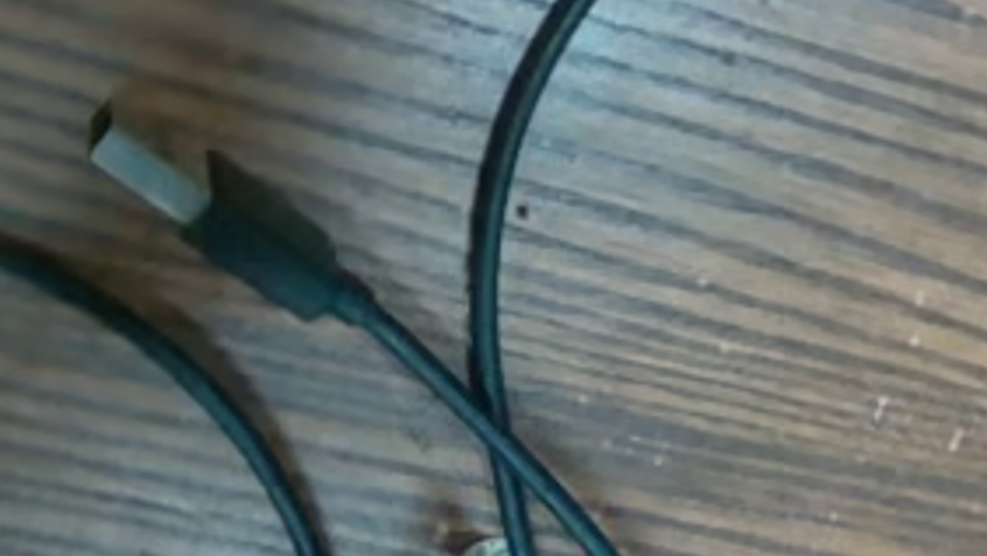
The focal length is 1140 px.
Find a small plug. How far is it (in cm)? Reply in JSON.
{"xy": [232, 215], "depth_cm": 12.6}
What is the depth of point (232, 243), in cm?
12.7
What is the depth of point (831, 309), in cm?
15.0
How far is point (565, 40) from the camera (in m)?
0.133
